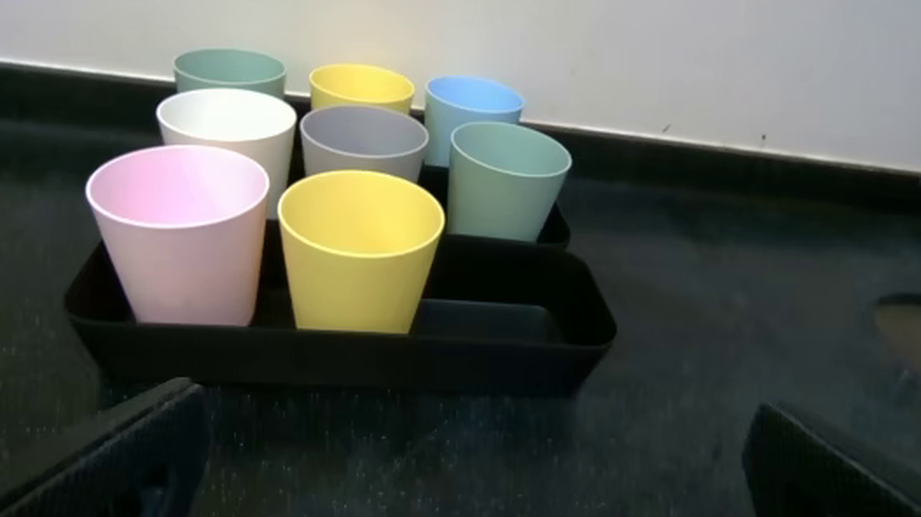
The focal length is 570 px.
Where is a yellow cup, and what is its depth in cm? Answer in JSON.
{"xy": [360, 217], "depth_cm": 29.2}
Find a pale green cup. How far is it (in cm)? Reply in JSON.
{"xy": [504, 182], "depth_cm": 32.0}
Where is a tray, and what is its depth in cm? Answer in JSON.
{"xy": [488, 301], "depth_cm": 34.9}
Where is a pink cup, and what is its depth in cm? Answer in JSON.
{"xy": [177, 196], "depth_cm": 28.0}
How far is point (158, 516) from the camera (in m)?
0.085
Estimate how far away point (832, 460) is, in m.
0.076
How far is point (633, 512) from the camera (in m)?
0.250
